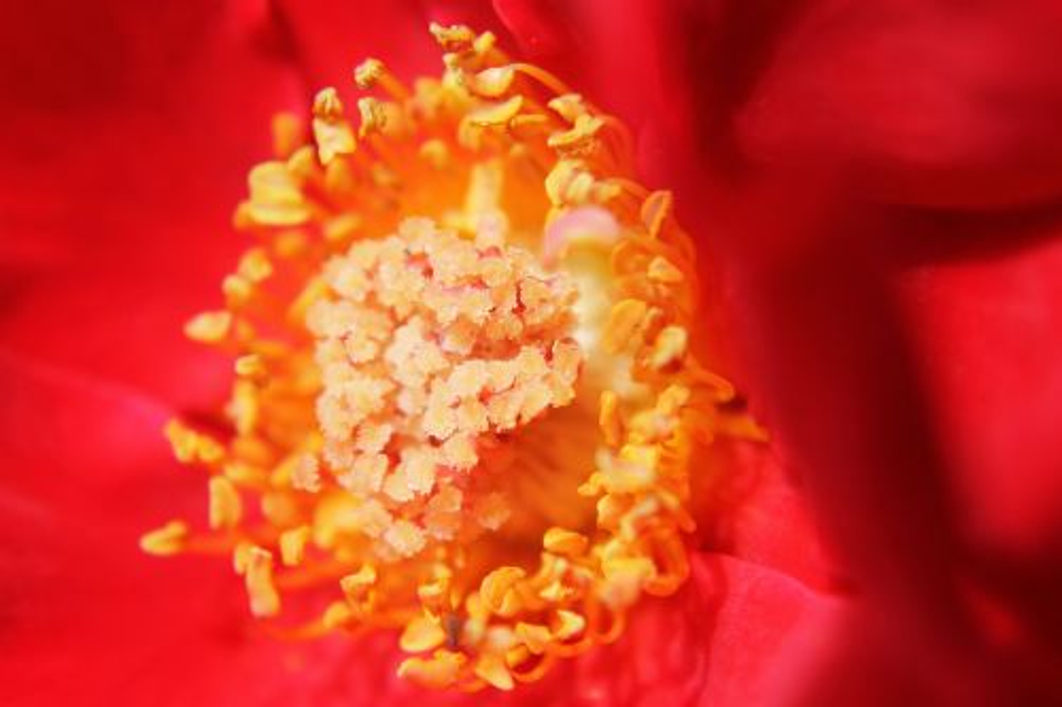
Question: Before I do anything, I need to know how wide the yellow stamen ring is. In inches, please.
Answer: 0.8

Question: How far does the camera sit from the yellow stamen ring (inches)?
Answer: 3.6

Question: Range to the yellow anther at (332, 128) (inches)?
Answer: 3.8

